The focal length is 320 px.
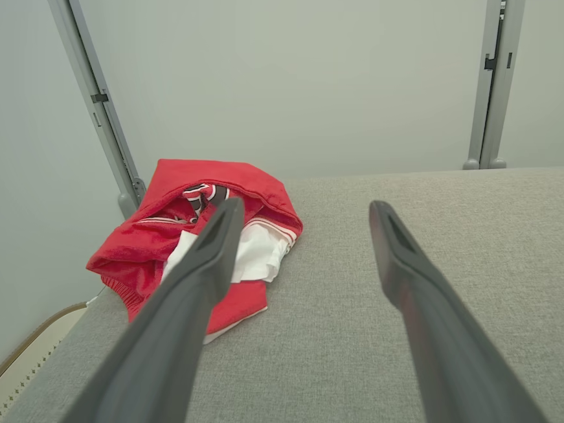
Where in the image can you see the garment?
[173,229]

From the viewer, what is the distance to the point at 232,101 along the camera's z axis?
2.711 feet

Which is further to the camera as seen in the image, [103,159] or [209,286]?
[103,159]

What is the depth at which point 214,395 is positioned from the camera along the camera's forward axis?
23.6cm

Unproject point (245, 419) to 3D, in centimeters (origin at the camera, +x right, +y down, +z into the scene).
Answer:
(-2.5, 14.1, 22.0)

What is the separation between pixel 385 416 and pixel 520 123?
0.825m

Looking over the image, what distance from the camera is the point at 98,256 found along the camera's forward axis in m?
0.289

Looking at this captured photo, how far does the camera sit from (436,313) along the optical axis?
0.067 metres

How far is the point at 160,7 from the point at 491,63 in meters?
0.796

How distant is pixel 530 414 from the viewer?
50 mm

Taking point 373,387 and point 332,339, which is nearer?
point 373,387

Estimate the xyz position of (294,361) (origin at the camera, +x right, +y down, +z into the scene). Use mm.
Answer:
(9, 115, 247)

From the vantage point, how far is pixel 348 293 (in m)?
0.291

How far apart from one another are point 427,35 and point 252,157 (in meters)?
0.529

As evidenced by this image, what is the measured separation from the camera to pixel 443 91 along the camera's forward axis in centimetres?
73.3

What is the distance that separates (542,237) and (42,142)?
2.735 feet

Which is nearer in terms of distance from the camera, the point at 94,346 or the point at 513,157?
the point at 94,346

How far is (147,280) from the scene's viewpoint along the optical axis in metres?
0.308
